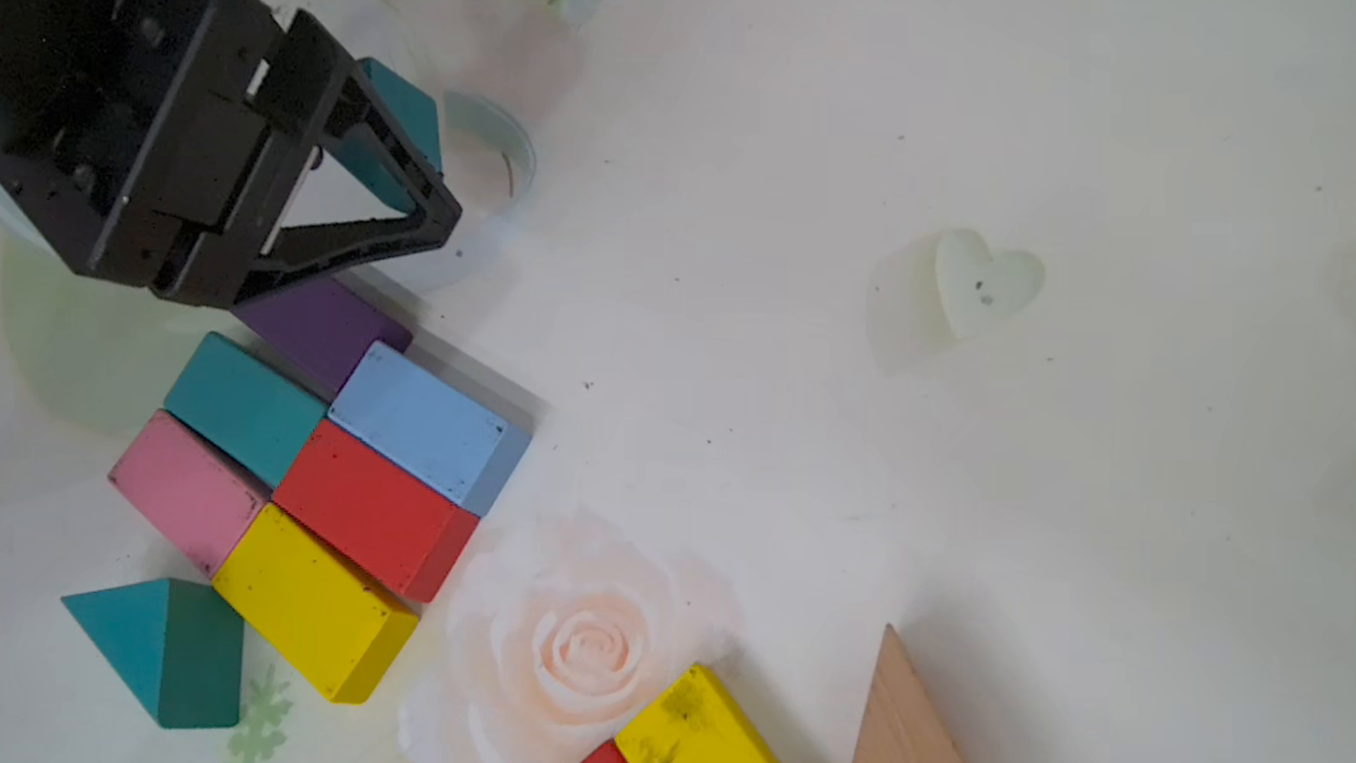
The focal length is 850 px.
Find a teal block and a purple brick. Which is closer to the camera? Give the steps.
Teal block: at (165, 628), depth ≈ 24.9 cm
Purple brick: at (317, 322), depth ≈ 28.3 cm
Depths: 24.9 < 28.3
Answer: teal block
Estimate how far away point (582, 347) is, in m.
0.278
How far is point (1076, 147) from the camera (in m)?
0.263
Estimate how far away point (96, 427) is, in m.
0.309
